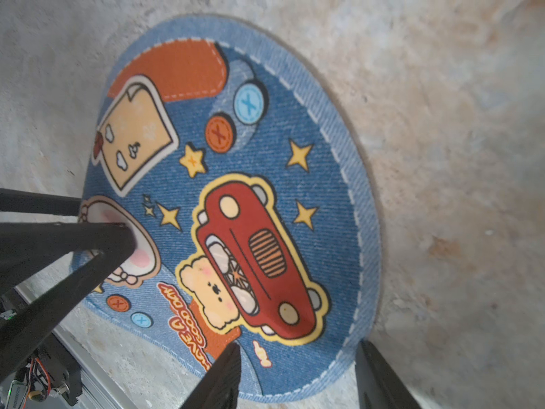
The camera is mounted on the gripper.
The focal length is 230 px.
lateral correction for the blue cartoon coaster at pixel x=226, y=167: Left
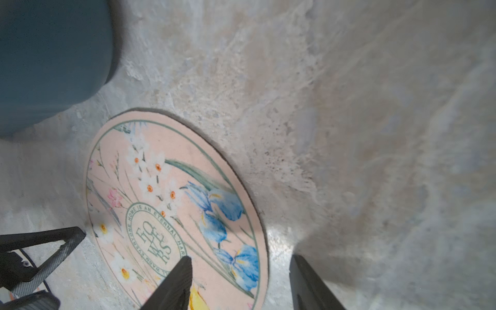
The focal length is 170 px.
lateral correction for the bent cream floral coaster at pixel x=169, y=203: Left
